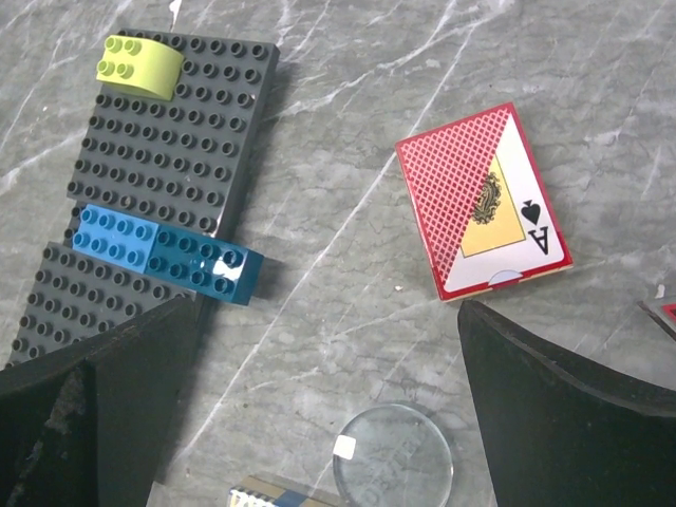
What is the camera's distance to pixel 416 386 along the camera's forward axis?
0.818 feet

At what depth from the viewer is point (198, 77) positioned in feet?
0.980

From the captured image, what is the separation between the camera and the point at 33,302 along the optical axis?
0.309 m

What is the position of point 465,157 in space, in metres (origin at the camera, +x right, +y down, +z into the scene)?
(0.067, -0.050, 0.239)

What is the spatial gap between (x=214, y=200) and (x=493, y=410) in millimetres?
214

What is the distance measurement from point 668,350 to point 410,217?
143 mm

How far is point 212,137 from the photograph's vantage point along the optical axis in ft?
0.947

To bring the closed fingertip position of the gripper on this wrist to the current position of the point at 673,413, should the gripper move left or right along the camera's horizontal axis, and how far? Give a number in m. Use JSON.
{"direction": "right", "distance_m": 0.048}

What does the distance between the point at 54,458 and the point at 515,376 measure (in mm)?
91

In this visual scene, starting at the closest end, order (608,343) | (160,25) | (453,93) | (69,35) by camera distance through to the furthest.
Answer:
(608,343)
(453,93)
(160,25)
(69,35)

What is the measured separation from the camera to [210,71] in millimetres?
295

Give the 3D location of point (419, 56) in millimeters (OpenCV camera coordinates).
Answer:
(50, -120, 277)

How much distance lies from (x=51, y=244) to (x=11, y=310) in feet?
0.243

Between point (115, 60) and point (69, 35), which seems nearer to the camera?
point (115, 60)

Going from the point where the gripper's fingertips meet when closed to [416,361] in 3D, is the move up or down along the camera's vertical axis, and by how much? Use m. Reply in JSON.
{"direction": "down", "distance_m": 0.041}

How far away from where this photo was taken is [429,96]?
0.272 m

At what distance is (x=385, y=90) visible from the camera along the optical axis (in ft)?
0.921

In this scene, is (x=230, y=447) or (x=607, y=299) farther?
(x=230, y=447)

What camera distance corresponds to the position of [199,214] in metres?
0.284

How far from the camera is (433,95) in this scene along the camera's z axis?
10.67 inches

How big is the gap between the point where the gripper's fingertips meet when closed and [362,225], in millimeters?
129

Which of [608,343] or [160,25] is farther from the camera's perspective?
[160,25]

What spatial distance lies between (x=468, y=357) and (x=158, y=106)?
259 millimetres

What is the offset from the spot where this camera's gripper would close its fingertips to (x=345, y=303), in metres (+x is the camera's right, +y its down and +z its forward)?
(0.009, 0.011, 0.118)

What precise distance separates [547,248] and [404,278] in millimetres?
77

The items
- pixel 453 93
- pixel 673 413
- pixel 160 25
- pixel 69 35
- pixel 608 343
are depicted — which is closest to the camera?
pixel 673 413

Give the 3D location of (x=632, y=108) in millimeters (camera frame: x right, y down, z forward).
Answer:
(155, -76, 238)
